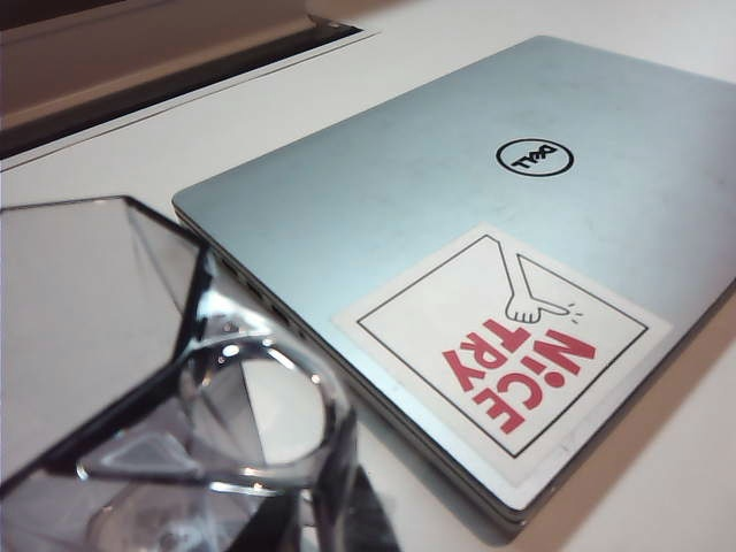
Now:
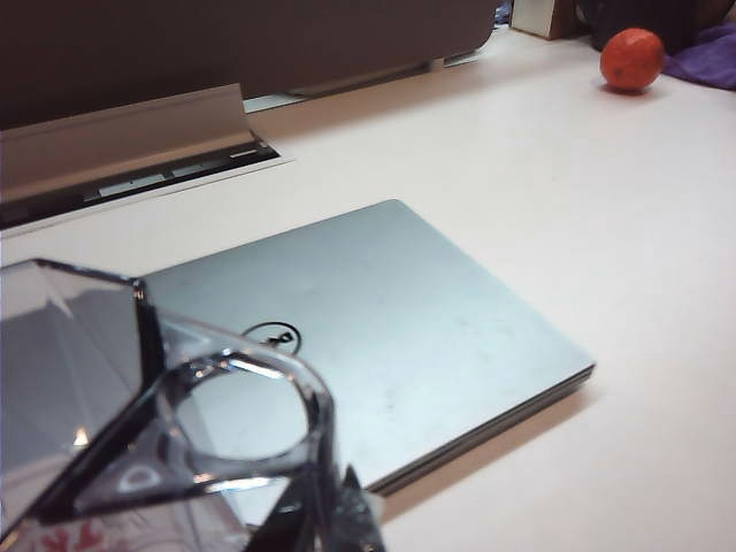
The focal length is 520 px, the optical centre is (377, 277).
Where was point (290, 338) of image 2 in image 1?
[551, 149]
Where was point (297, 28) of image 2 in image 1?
out of view
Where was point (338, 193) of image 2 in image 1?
[454, 50]
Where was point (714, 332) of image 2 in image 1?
out of view
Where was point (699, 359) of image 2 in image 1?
out of view
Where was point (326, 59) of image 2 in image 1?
out of view
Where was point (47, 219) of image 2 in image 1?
[140, 113]
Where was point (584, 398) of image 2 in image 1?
out of view
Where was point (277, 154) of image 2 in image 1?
[358, 29]
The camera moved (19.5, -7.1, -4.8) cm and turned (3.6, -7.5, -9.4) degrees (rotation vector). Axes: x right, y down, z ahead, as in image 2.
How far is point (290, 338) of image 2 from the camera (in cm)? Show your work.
In image 1: (551, 149)
Lens distortion: small
Without the rotation = (551, 149) rotated by (-3.6, 7.5, 9.4) degrees = (645, 214)
Parallax in x = 645 - 290 = 355 px
Pixels from centre = 645 - 377 = 268 px
Depth = (focal length * move right - pixels from centre * move ahead) / parallax = (520 * 19.5 - 268 * (-4.8)) / 355 = (10140 - (-1286.4)) / 355 = 11426.4 / 355 = 32.2 cm
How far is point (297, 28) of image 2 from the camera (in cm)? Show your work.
In image 1: out of view, so can't triangulate
Depth ~ 63.2 cm
